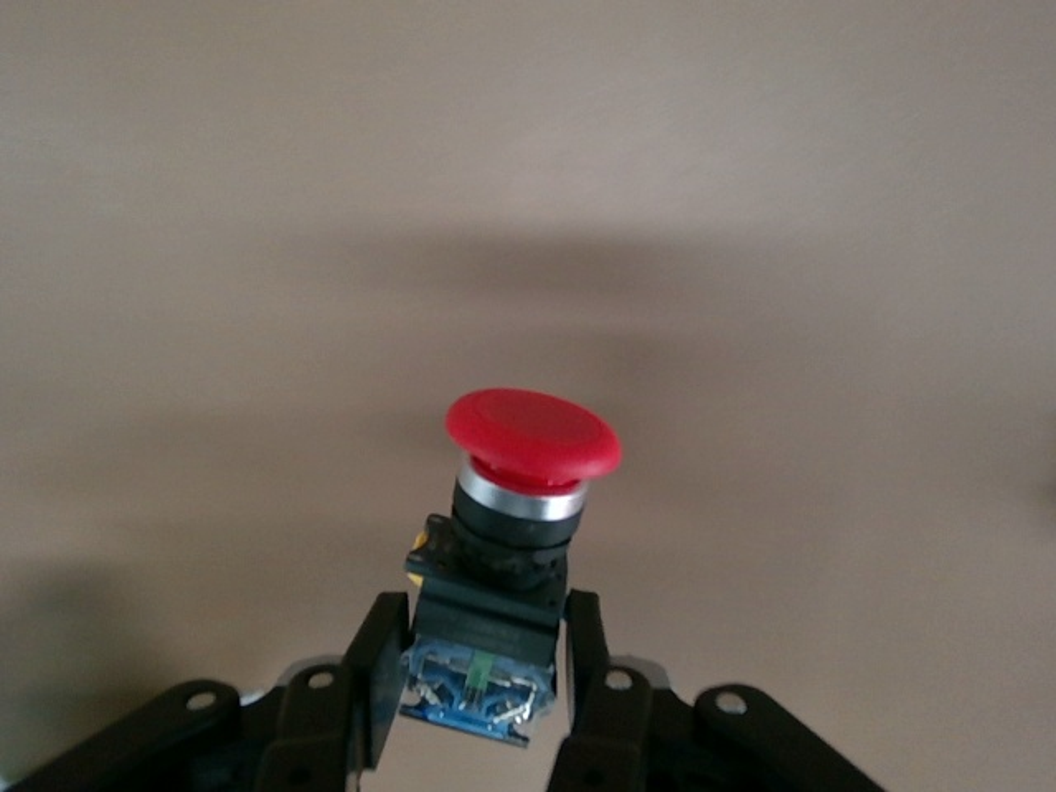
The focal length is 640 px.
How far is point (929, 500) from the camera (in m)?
0.368
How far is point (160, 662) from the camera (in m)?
0.470
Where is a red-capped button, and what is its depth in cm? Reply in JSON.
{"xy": [537, 444], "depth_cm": 14.1}
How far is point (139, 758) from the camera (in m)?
0.096
